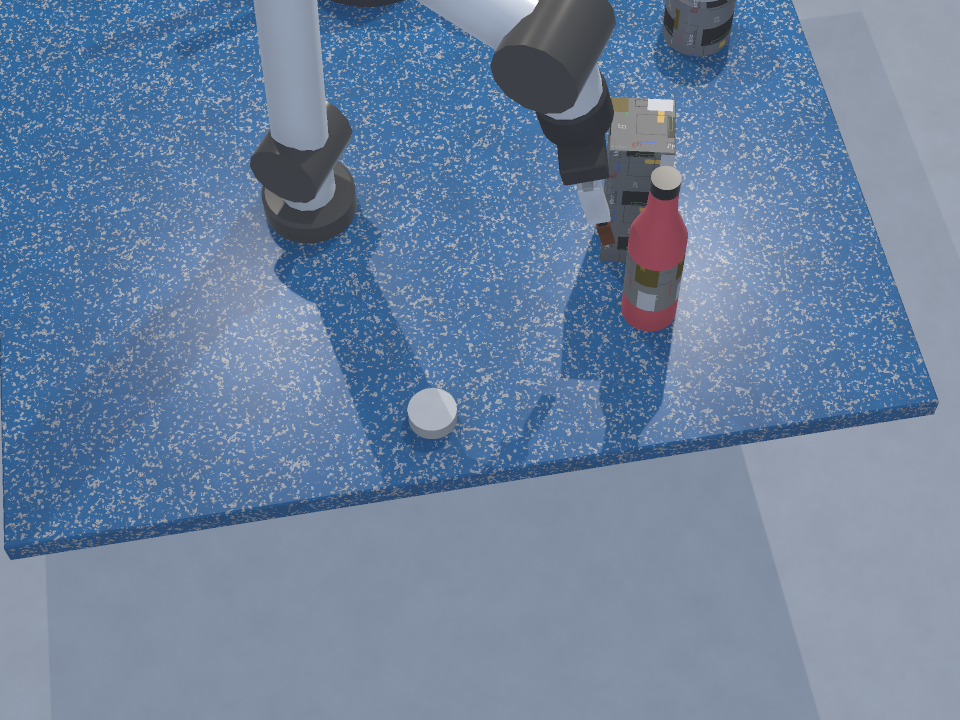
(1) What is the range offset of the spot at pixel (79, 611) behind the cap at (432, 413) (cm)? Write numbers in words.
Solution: seventy-three centimetres
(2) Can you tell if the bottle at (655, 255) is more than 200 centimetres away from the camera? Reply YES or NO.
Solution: NO
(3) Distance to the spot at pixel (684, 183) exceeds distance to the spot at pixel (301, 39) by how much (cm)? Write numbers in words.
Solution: twenty-nine centimetres
